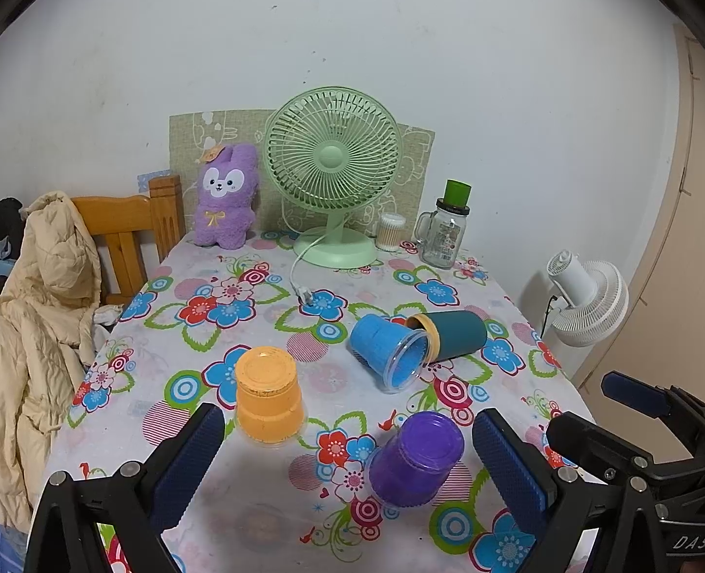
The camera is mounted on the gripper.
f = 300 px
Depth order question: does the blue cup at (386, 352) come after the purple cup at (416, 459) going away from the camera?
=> Yep
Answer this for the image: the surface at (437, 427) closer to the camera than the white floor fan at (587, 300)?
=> Yep
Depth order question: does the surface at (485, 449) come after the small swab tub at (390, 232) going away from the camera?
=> Nope
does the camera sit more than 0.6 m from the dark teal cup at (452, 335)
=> Nope
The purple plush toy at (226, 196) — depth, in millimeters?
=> About 538 mm from the camera.
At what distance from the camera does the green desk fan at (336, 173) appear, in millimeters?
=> Estimated at 436 mm.
